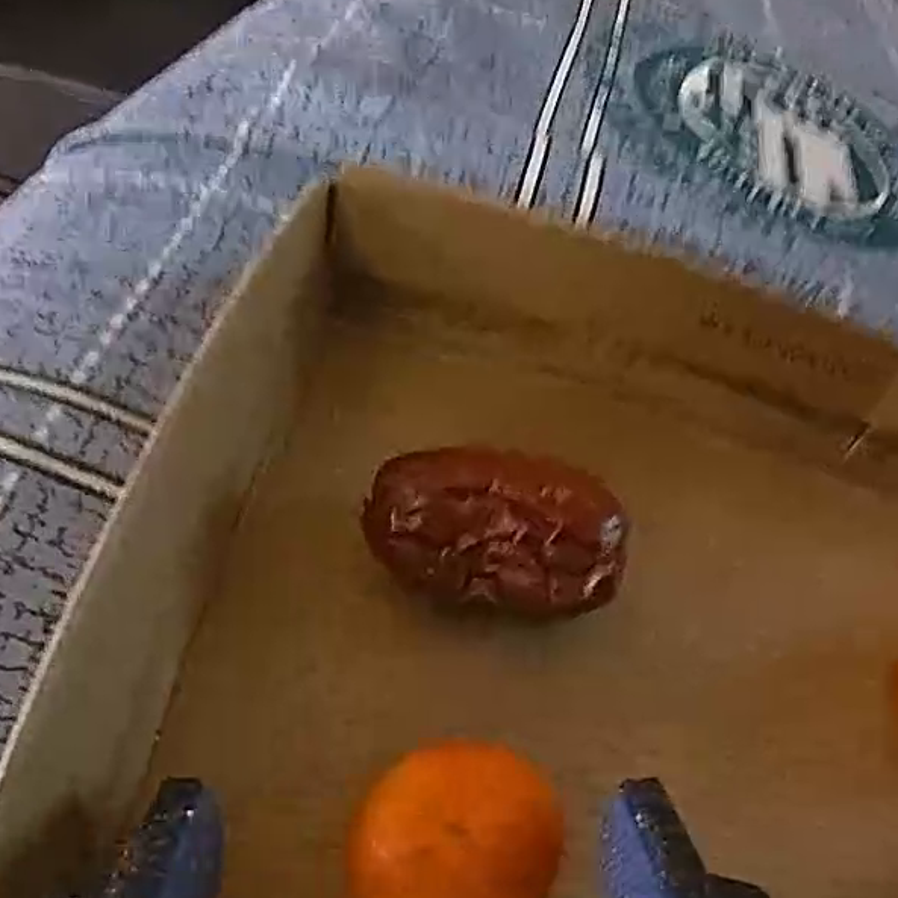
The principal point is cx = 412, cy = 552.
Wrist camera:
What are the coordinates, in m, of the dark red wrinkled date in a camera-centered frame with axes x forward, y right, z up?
[0.152, 0.010, 0.005]
